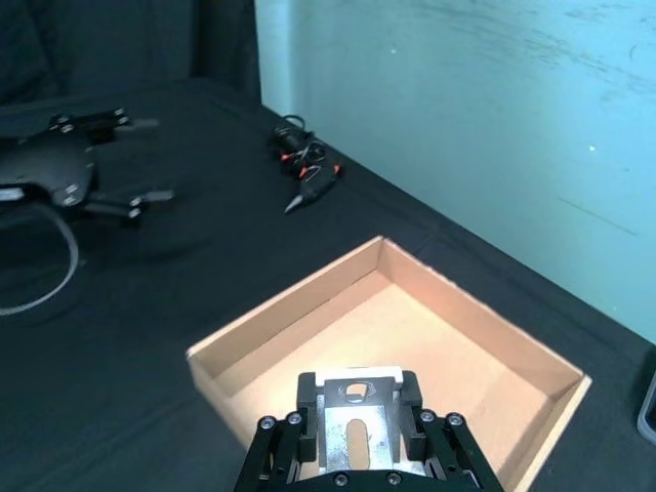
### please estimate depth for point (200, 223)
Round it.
~0.44 meters

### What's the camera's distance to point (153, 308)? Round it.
~0.34 meters

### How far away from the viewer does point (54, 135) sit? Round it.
~0.30 meters

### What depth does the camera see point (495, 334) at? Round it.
~0.33 meters

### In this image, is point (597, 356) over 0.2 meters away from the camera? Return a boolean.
true

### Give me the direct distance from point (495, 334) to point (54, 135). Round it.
~0.37 meters

